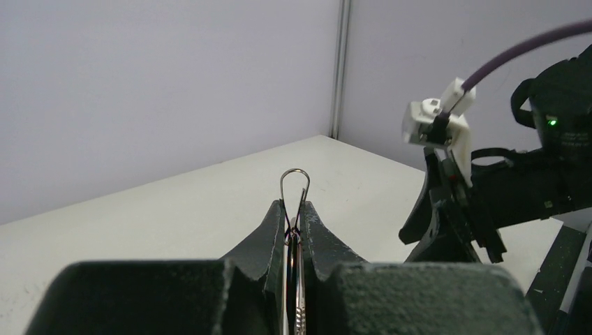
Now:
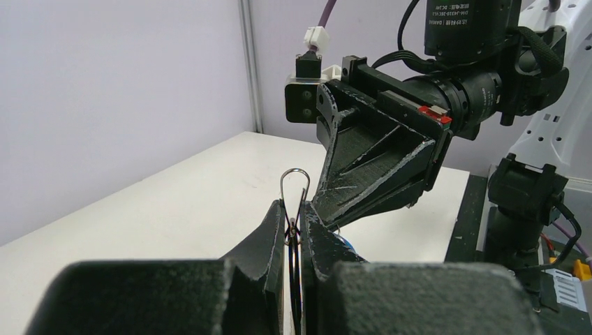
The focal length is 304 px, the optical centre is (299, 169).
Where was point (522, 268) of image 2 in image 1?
out of view
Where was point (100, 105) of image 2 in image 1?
[202, 89]
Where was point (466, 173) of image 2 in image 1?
[560, 223]
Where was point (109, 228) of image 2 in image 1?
[189, 199]
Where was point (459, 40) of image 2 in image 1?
moved
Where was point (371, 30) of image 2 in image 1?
[474, 52]
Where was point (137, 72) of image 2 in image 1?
[238, 65]
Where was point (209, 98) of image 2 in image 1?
[294, 98]
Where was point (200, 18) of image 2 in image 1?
[301, 22]
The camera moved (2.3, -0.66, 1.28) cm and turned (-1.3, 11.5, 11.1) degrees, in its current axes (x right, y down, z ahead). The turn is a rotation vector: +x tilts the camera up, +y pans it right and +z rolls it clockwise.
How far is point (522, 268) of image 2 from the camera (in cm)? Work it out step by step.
Same point in image 1: out of view, so can't triangulate
Depth ≈ 43.5 cm
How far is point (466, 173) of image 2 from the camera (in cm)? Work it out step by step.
Same point in image 1: (560, 223)
Lens distortion: small
Corrected for the turn = (560, 223) rotated by (1.3, -11.5, -11.1) degrees = (472, 170)
Parallax in x = 472 - 466 = 6 px, too small to triangulate
Depth ≈ 71.5 cm
